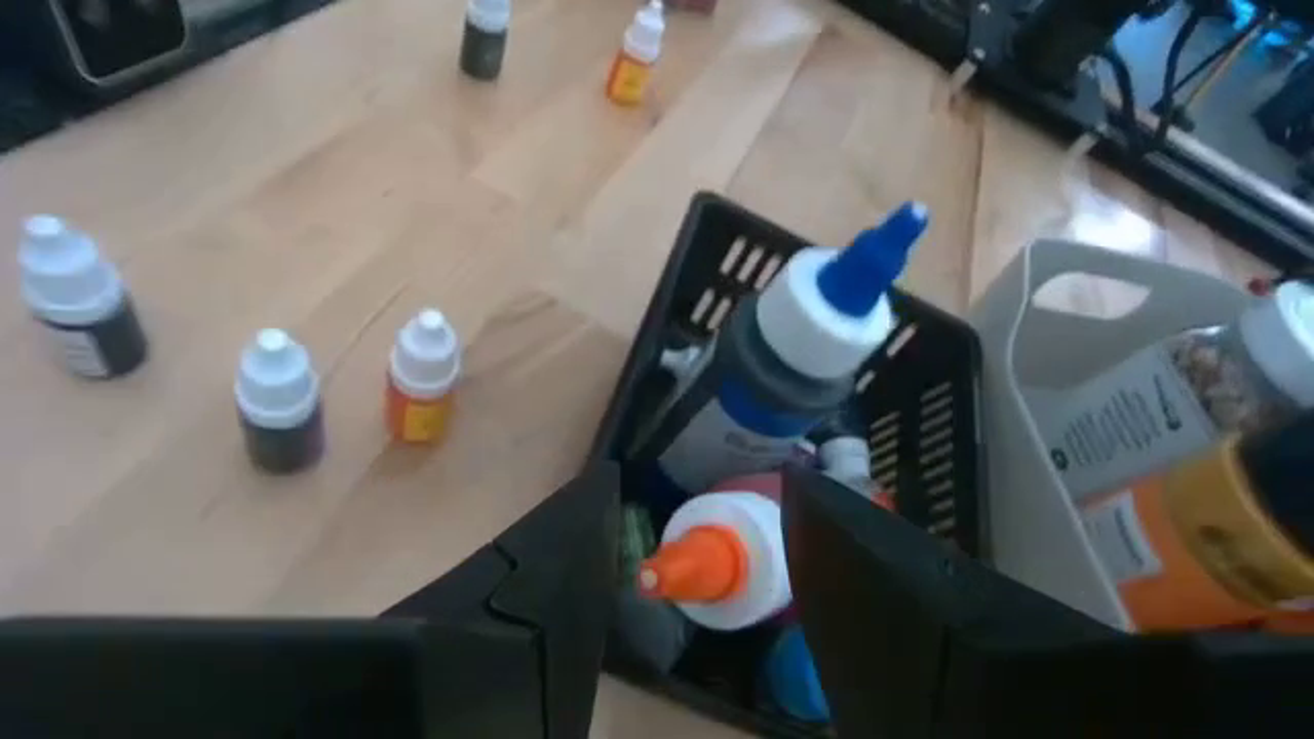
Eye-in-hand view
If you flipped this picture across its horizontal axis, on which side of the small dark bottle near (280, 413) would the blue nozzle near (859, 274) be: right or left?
right
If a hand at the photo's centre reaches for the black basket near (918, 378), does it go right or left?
right
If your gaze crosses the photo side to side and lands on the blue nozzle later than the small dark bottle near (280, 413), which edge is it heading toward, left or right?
right
